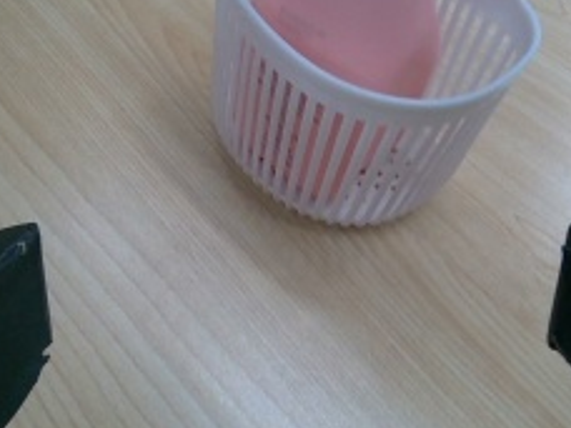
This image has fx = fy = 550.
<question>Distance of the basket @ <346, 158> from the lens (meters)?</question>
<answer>0.205 m</answer>
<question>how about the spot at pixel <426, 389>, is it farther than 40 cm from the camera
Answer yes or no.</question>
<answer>no</answer>
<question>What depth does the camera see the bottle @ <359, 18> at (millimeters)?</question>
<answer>187 mm</answer>
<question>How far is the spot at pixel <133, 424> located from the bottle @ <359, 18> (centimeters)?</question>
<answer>16.4 cm</answer>
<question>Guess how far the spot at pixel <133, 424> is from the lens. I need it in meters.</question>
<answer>0.195 m</answer>
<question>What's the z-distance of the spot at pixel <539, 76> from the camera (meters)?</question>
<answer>0.332 m</answer>
